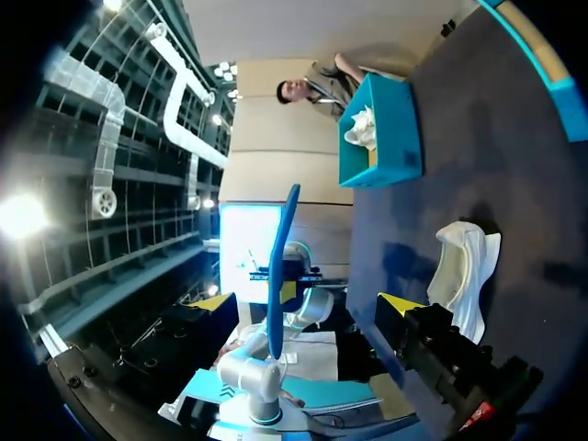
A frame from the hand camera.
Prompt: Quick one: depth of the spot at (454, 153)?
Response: 307 millimetres.

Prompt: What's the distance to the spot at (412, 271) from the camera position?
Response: 476 millimetres.

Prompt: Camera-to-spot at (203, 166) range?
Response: 5640 millimetres.

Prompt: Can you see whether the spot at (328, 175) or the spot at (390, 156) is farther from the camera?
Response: The spot at (328, 175).

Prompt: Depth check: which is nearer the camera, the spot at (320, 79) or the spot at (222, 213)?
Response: The spot at (320, 79).

